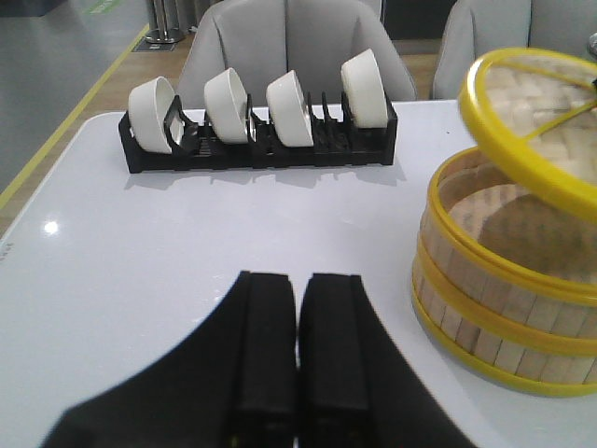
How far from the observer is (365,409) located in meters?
0.074

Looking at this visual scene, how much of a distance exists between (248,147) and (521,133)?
0.443 m

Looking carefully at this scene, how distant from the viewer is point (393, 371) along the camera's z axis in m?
0.084

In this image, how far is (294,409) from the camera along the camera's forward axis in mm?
75

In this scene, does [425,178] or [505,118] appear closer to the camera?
[505,118]

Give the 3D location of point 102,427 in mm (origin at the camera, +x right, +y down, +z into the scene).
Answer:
(-27, 31, 64)

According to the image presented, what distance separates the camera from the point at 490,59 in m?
0.393

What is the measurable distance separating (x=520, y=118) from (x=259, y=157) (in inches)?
16.16

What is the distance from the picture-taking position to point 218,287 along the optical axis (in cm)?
50.5

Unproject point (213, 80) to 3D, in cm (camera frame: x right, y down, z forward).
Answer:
(-12.9, -18.3, 68.5)

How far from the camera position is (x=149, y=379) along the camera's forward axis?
0.247ft

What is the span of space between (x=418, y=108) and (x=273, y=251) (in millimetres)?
464

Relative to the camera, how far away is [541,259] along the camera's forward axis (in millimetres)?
366

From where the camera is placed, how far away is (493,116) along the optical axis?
0.323 m

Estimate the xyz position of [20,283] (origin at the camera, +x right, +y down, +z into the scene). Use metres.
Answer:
(-0.311, 0.089, 0.514)

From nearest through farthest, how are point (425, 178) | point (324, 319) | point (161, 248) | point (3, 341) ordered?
point (324, 319) → point (3, 341) → point (161, 248) → point (425, 178)

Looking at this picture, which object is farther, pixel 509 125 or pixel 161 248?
pixel 161 248

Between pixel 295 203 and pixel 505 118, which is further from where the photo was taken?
pixel 295 203

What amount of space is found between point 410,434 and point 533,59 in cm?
42.1

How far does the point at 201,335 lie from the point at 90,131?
0.814 meters

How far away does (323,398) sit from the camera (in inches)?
3.00

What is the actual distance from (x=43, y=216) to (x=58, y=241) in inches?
2.56

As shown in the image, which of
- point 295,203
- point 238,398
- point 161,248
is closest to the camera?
point 238,398
